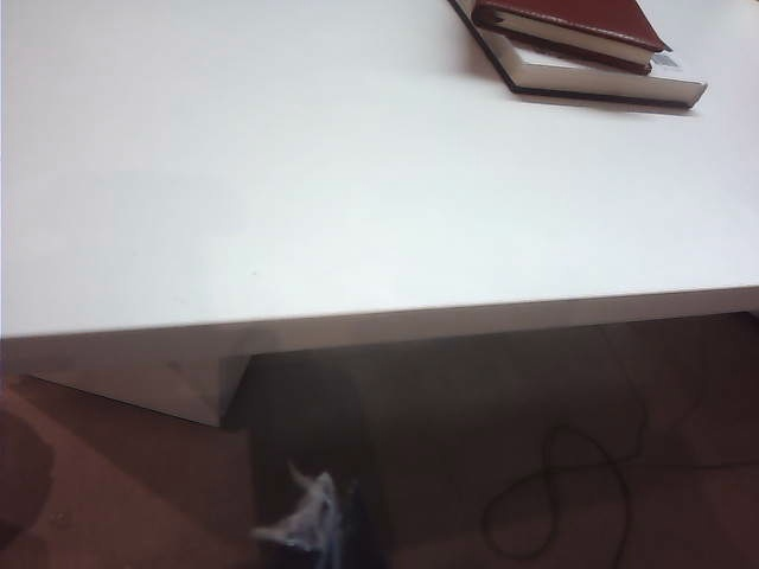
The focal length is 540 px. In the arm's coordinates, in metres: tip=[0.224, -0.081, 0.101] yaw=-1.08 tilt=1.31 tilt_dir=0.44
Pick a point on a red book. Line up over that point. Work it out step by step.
Red book: pixel (610, 32)
Spot straight below the gripper: below the picture
Offset right in the picture ~ 0.175 m
Offset up in the picture ~ 0.378 m
Picture right, in the arm's axes = (cos(yaw), sin(yaw)) = (cos(-1.08), sin(-1.08)) = (0.471, -0.882)
Picture up, in the arm's axes = (-sin(yaw), cos(yaw)) = (0.882, 0.471)
Move = offset right * picture right + offset up * picture up = 0.175 * (0.471, -0.882) + 0.378 * (0.882, 0.471) = (0.416, 0.024) m
Target = tip + move = (0.224, -0.081) + (0.416, 0.024) = (0.640, -0.057) m
Length of the move = sqrt(0.416**2 + 0.024**2) = 0.417 m
Lined up before moving (within 0.02 m)? 0.417 >= 0.02, so no
